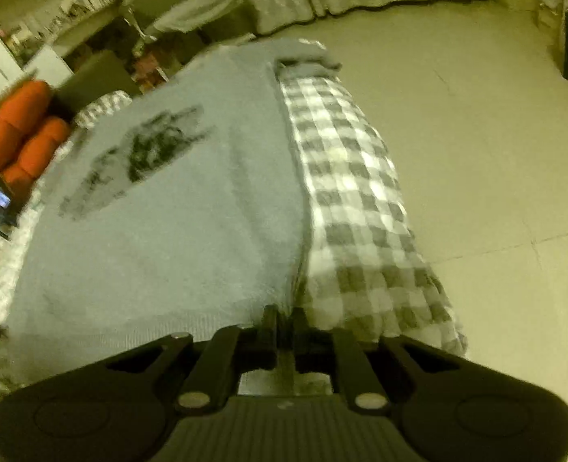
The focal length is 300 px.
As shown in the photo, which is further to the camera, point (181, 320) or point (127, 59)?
point (127, 59)

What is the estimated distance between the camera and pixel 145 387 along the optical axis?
6.1 centimetres

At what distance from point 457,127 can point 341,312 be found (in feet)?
2.744

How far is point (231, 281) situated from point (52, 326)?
0.230 m

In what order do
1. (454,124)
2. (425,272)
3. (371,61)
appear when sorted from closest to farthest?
(425,272)
(454,124)
(371,61)

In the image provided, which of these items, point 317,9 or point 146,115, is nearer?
point 146,115

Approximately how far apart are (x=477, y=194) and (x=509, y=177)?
12.0 cm

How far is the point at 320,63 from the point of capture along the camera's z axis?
0.366 m

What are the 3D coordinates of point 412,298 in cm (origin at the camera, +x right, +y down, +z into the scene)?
(8.6, 4.4, 18.5)

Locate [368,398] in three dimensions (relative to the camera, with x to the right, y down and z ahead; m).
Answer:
(0.020, 0.038, 0.060)

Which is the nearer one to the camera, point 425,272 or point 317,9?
point 425,272

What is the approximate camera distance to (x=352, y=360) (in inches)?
3.14

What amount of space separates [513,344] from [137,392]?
610mm

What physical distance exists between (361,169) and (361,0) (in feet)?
5.988

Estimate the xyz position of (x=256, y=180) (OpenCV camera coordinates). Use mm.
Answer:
(-22, -40, 240)

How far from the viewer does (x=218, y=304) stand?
0.177 m

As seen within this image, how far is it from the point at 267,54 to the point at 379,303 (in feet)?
1.250

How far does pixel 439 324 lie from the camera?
0.584ft

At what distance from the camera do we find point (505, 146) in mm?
658

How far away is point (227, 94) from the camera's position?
13.72 inches

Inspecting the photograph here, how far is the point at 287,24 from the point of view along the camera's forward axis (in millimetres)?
1638

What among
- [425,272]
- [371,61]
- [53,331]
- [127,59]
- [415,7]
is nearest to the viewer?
[425,272]

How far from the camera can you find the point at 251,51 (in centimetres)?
41.5
